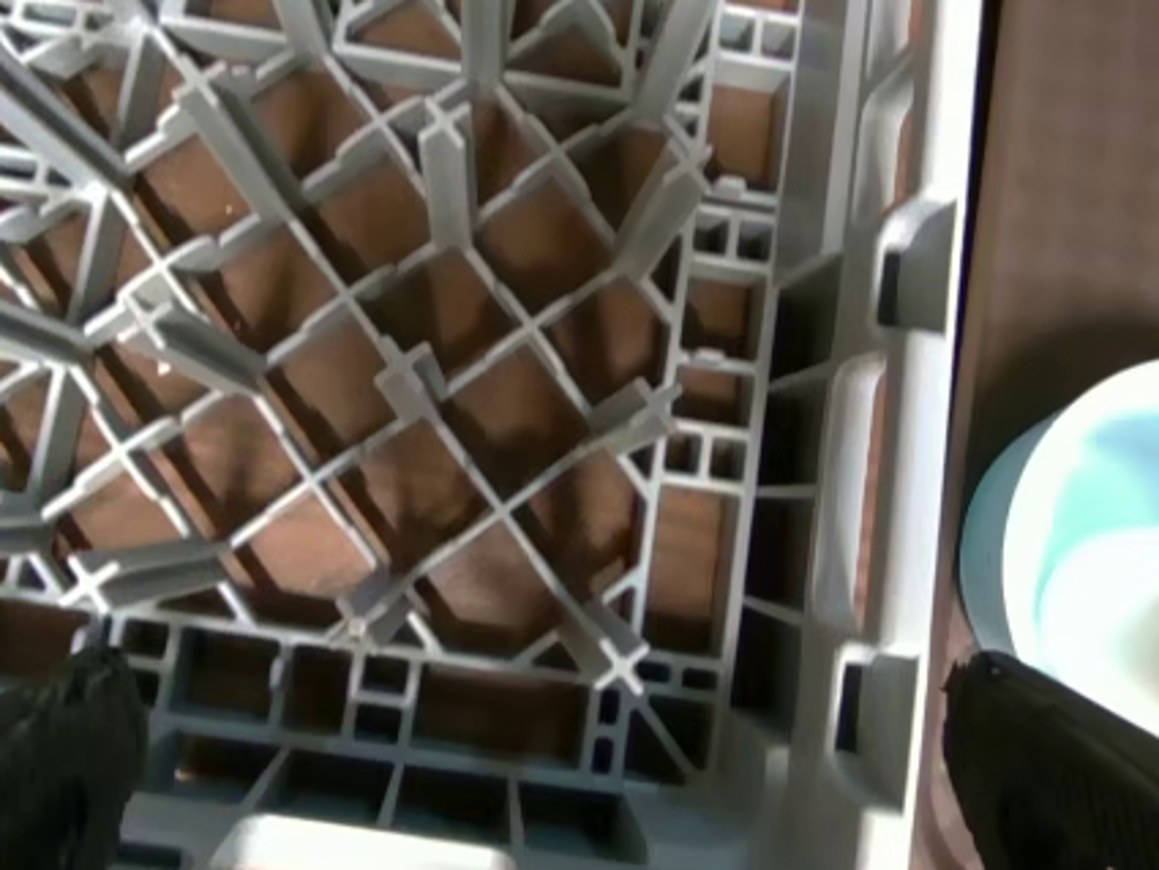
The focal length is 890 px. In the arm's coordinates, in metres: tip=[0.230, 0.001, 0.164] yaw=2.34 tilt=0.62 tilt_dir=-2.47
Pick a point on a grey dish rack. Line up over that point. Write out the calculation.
Grey dish rack: at (726, 765)
Going straight down, the gripper lands at: (489, 592)
Offset right in the picture ≈ 0.065 m
Offset up in the picture ≈ -0.045 m
Picture right, in the arm's axes = (cos(yaw), sin(yaw)) = (cos(2.34), sin(2.34)) = (-0.696, 0.718)
Picture up, in the arm's axes = (-sin(yaw), cos(yaw)) = (-0.718, -0.696)
Move = offset right · picture right + offset up · picture up = 0.065 · (-0.696, 0.718) + (-0.045) · (-0.718, -0.696) = (-0.013, 0.078) m
Target = tip + move = (0.230, 0.001) + (-0.013, 0.078) = (0.217, 0.079) m
Distance to move = √((-0.013)² + 0.078²) = 0.079 m
Lined up already (within 0.02 m)? 0.079 ≥ 0.02, so no
